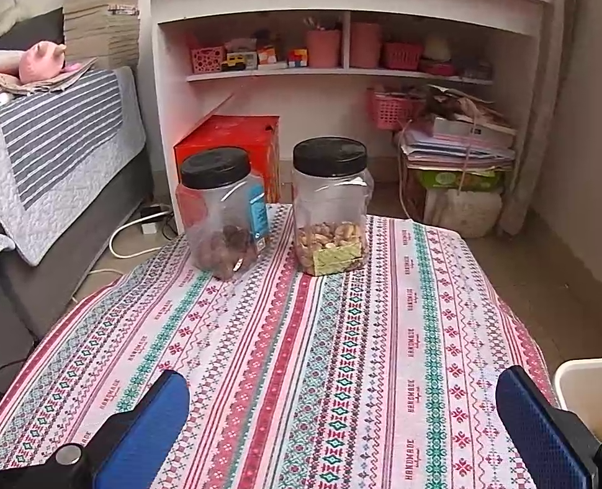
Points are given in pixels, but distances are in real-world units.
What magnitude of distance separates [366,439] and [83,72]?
1.06 m

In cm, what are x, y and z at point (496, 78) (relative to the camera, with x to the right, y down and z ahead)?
(60.3, -54.3, 102.2)

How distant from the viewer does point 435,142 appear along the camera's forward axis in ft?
3.13

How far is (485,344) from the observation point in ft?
1.30

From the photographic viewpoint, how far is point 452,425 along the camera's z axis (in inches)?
12.24

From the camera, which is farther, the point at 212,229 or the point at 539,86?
the point at 539,86

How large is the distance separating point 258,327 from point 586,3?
3.649 ft

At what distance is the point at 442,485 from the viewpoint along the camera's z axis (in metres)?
0.26

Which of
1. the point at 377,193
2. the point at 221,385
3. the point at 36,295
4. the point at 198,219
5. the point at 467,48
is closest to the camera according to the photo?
the point at 221,385

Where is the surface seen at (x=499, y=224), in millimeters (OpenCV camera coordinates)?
(590, -65, 1036)

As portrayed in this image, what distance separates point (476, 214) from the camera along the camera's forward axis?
1.01 metres

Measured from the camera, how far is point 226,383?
14.72 inches

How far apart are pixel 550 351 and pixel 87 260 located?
1169mm

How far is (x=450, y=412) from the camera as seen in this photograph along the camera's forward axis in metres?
0.32

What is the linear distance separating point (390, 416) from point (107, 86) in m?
1.08

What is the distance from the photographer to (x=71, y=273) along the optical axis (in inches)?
33.25

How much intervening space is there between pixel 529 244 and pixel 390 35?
791 millimetres

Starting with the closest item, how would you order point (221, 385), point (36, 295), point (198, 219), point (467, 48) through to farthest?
point (221, 385) < point (198, 219) < point (36, 295) < point (467, 48)

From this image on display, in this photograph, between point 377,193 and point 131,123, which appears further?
point 377,193

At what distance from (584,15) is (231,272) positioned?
3.535ft

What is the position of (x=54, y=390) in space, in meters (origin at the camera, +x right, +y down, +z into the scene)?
(-0.293, 0.161, 0.355)

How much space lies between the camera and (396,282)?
49.9cm
